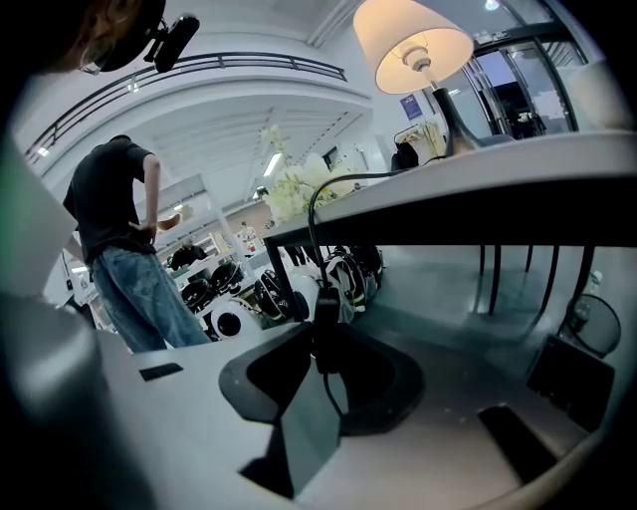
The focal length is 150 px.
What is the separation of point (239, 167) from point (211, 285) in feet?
11.11

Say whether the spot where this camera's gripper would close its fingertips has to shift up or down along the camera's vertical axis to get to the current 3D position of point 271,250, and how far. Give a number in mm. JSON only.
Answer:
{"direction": "up", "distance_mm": 54}

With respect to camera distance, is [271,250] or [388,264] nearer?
[271,250]

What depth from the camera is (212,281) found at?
55.85 inches

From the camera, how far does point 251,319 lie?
42.33 inches

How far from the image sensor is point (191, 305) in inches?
44.10

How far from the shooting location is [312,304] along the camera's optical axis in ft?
2.60

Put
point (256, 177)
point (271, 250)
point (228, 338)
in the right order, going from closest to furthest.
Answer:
point (271, 250), point (228, 338), point (256, 177)

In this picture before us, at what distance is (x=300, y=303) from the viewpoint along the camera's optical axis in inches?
33.07

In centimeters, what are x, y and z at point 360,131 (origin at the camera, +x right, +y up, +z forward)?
(88.1, 274.9, 291.9)

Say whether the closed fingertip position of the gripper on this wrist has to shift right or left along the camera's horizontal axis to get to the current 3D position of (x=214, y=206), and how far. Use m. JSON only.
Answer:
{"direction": "left", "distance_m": 1.029}

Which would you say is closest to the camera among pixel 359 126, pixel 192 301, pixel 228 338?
pixel 228 338

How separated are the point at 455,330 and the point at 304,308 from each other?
2.639 ft

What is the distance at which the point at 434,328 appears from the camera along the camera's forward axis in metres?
0.62

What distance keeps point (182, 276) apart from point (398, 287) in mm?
1850

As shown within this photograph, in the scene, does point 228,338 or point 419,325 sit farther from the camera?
point 228,338

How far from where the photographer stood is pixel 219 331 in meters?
0.93

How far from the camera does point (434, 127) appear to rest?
1.67 meters

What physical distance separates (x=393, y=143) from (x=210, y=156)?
3.68 meters

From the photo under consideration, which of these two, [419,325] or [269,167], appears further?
[269,167]

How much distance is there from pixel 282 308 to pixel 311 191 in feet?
3.79

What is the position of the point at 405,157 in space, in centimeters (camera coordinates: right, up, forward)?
(147.9, 165.7, 225.3)

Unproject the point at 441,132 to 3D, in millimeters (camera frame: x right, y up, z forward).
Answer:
(1861, 1847, 1631)

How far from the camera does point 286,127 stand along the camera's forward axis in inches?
105.44

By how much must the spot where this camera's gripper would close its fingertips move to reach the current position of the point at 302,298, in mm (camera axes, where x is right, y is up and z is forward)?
(-111, -219, 729)

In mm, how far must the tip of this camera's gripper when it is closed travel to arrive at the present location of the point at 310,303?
732

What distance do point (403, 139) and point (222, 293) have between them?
356.8 cm
